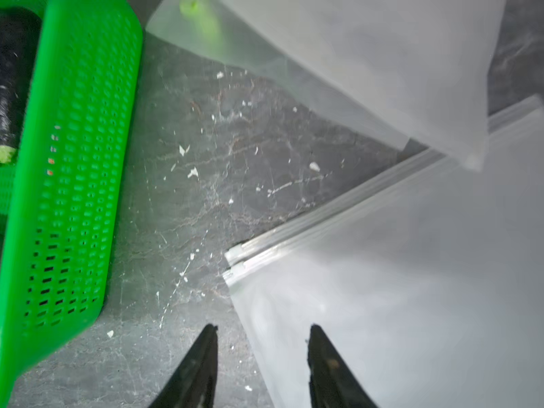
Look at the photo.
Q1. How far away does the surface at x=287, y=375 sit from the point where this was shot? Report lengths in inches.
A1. That's 7.0 in.

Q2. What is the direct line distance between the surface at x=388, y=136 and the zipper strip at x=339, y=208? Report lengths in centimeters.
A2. About 6.2 cm, straight-line.

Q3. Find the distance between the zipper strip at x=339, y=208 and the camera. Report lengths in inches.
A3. I'd estimate 7.1 in.

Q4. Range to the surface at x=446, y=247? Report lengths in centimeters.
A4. That's 16.1 cm.

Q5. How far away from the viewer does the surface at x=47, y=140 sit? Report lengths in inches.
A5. About 5.3 in from the camera.

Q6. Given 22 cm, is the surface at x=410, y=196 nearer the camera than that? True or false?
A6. True.

